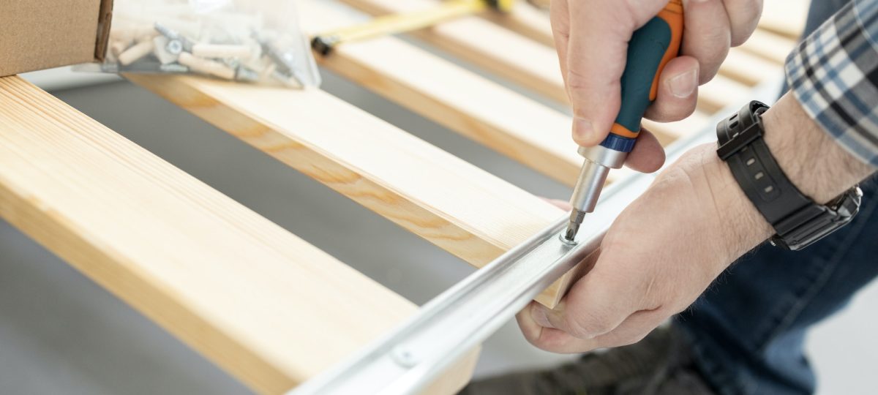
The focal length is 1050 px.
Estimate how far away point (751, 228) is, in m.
0.539
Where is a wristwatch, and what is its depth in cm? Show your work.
Location: (776, 183)
Edges: (720, 122), (825, 236)
Apparent span = sqrt((825 - 720)^2 + (236 - 122)^2) = 155 px
Real span: about 7.8 cm
Distance = focal length * real span / apparent span = 1050 * 7.8 / 155 = 52.8 cm
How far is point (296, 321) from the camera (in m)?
0.429
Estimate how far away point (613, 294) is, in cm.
52.1
